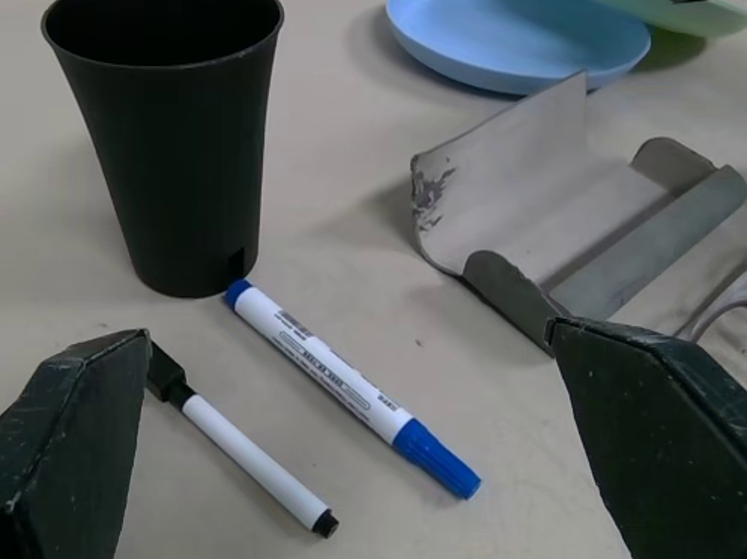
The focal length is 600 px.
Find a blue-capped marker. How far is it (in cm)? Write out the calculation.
Location: (271, 320)
Endpoints: (230, 288), (475, 492)
Size in pixels = sqrt((475 - 230)^2 + (492 - 288)^2) = 319 px
Physical size ≈ 12.0 cm
Depth = focal length * physical size / size in pixels = 600 * 12.0 / 319 = 22.6 cm
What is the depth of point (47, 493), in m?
0.06
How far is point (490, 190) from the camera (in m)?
0.29
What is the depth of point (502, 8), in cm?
46.5
